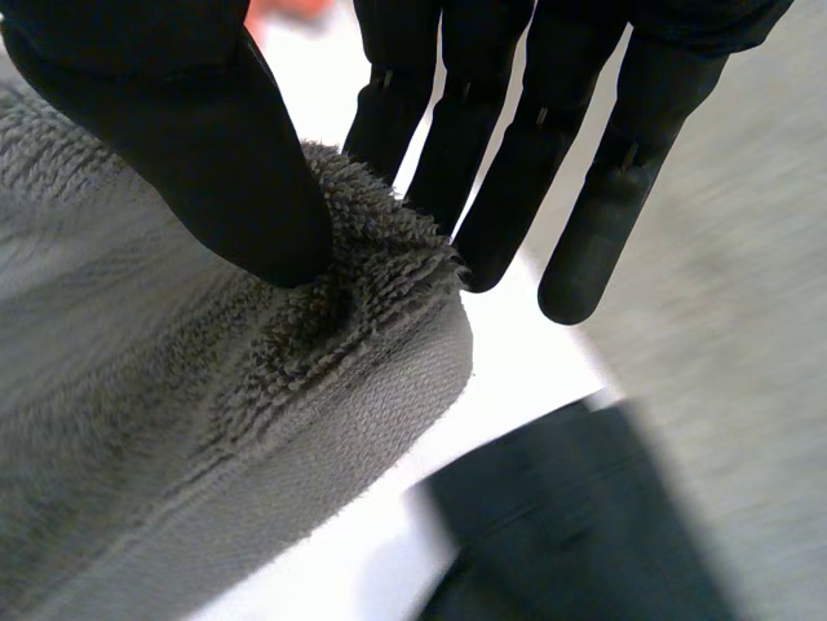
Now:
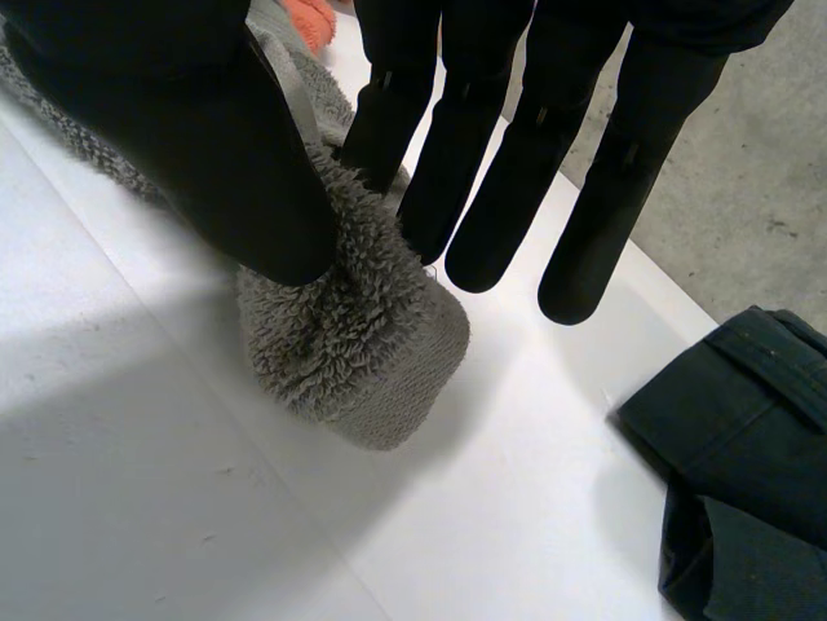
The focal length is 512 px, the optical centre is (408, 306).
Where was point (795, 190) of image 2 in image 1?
[692, 275]
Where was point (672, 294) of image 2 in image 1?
[567, 349]
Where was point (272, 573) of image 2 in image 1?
out of view
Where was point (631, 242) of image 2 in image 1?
hidden
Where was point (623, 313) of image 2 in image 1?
[488, 375]
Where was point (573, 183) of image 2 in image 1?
hidden
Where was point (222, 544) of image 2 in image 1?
out of view
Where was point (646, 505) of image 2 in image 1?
[413, 576]
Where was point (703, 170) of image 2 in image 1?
hidden
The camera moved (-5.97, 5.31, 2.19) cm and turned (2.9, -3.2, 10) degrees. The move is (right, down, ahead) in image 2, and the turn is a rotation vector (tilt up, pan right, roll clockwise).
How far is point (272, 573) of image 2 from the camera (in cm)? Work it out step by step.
Match in image 1: out of view, so can't triangulate
Depth by eye ≈ 11.9 cm
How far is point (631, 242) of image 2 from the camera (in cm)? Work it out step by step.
Match in image 1: hidden, so can't triangulate
Depth by eye ≈ 57.0 cm
